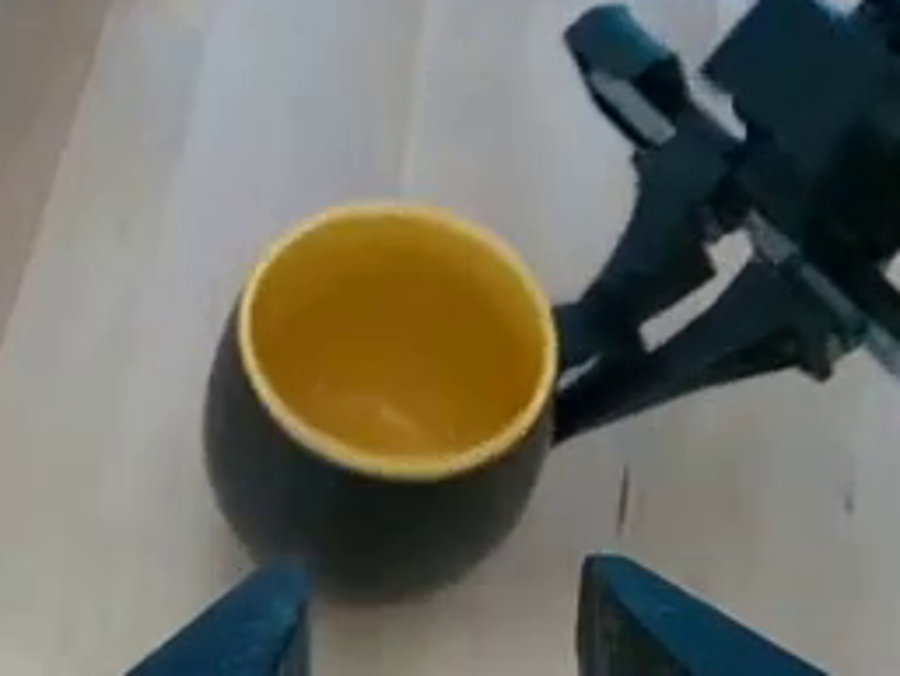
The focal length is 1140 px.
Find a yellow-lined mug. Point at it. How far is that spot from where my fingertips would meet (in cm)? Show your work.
Where the fingertips would meet: at (440, 599), depth ≈ 11.0 cm
Yellow-lined mug: at (383, 376), depth ≈ 36.5 cm
Forward = object depth − fingertip depth = 36.5 − 11.0 = 25.5 cm
Right of the fingertips ≈ 0.5 cm
Down from the fingertips ≈ -2.7 cm
Straight-line distance = √(forward² + right² + down²) = √(25.5² + 0.5² + (-2.7)²) = 25.6 cm
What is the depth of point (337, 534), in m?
0.31
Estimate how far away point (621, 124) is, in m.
0.37
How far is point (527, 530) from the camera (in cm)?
41.2
